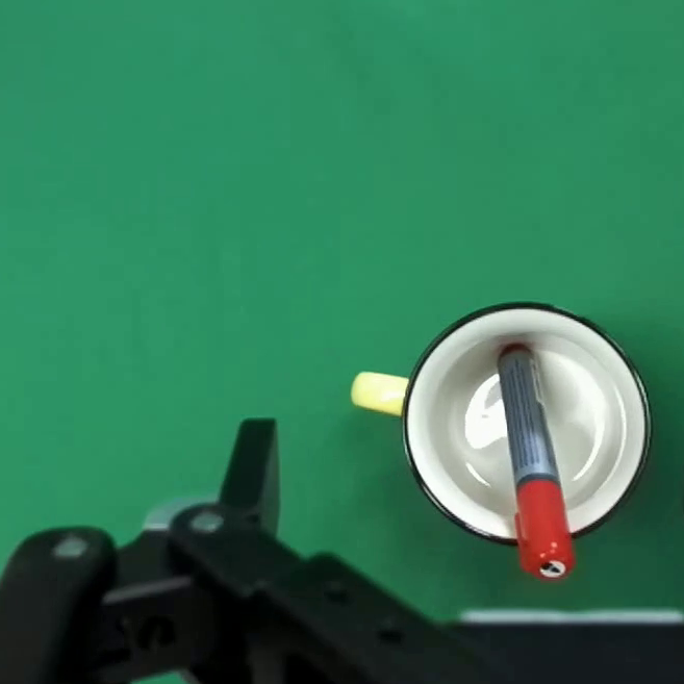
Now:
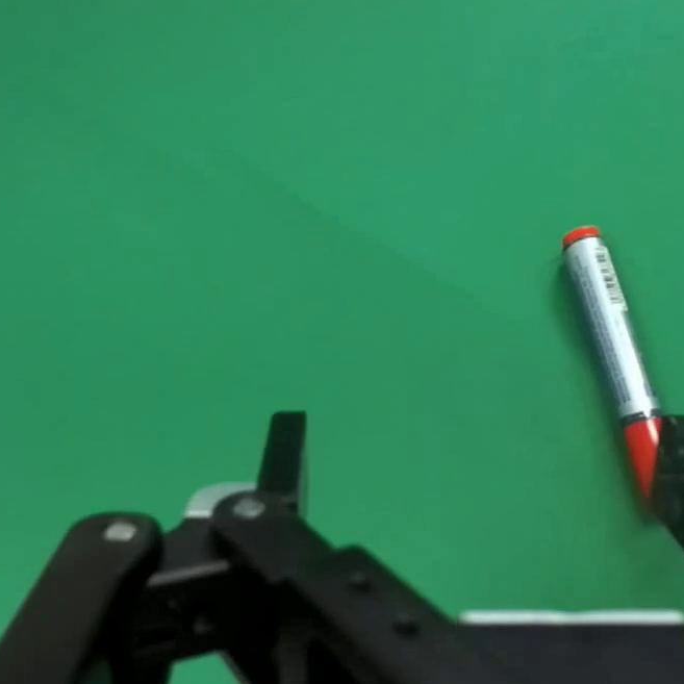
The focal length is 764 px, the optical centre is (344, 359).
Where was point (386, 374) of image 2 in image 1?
[228, 18]
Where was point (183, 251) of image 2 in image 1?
out of view
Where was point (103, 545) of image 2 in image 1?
on the gripper
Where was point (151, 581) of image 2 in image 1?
on the gripper
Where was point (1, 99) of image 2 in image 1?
out of view
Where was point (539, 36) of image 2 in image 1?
out of view
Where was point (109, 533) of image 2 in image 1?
on the gripper
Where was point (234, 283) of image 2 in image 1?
out of view
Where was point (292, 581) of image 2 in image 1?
on the gripper
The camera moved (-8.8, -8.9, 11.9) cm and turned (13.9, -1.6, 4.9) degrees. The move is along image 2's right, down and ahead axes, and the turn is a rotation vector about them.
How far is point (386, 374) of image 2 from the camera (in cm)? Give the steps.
Match in image 1: (228, 18)
Lens distortion: small
Without the rotation = (228, 18) rotated by (-13.9, 1.6, -4.9) degrees = (238, 232)
Parallax in x = 238 - 386 = -148 px
Pixels from centre = 238 - 344 = -106 px
Depth = (focal length · move right - pixels from centre · move ahead) / parallax = (764 · (-8.8) - (-106) · 11.9) / (-148) = (-6723.2 - (-1261.4)) / (-148) = -5461.8 / (-148) = 36.9 cm
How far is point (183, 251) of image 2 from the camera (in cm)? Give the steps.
Match in image 1: out of view, so can't triangulate
Estimated depth ≈ 43.1 cm
